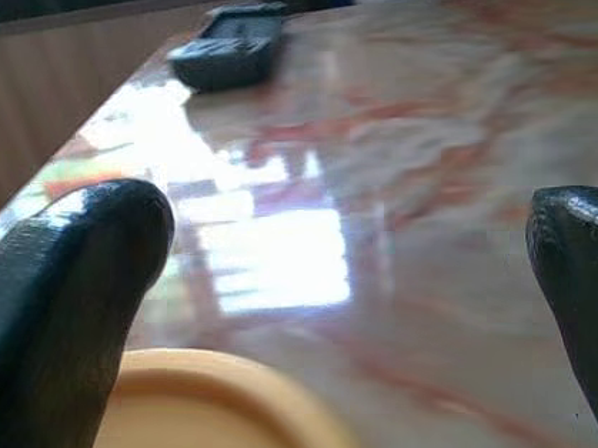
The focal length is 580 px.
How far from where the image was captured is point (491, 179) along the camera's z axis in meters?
0.32

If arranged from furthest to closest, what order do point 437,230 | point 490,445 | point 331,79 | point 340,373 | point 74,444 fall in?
point 331,79, point 437,230, point 340,373, point 490,445, point 74,444

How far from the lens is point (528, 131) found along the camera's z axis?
0.36m

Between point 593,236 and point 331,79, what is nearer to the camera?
point 593,236

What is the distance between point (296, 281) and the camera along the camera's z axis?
0.27 metres

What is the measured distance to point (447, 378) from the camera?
0.21m

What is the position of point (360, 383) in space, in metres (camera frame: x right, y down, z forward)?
(0.023, 0.058, 0.213)

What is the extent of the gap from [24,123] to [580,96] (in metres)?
0.99

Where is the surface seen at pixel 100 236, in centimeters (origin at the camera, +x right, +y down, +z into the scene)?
(-2.7, 0.2, 7.7)

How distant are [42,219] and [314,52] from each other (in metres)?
0.58

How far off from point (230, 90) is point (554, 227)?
0.48m

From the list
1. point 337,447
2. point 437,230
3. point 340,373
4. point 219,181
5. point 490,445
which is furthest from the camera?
point 219,181

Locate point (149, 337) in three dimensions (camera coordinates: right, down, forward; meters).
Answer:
(-0.066, 0.050, 0.256)

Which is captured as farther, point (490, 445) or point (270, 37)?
point (270, 37)

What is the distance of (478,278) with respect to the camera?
24.9 centimetres

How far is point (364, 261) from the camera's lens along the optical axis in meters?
0.28

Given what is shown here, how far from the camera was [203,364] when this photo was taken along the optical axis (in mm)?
161

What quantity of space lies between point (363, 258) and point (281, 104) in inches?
9.72

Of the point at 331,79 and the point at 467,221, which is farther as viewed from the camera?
the point at 331,79

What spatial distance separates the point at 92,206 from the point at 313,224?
235 millimetres

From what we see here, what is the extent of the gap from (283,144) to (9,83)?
2.722ft

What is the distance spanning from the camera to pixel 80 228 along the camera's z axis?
0.07 meters

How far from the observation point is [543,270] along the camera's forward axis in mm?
98
